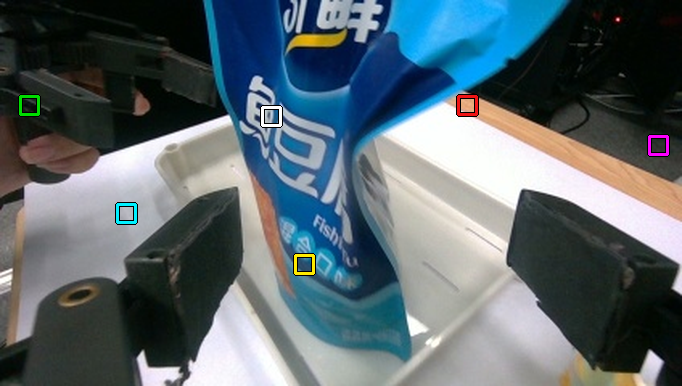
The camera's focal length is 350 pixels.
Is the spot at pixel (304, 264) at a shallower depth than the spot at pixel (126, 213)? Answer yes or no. Yes.
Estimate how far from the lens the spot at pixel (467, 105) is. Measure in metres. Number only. 0.492
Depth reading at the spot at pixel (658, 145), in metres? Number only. 1.363
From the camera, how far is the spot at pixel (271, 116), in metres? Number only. 0.155
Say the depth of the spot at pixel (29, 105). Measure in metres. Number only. 0.169
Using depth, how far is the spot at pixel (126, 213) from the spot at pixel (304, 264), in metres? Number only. 0.261
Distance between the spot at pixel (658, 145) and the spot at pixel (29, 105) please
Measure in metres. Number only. 1.851
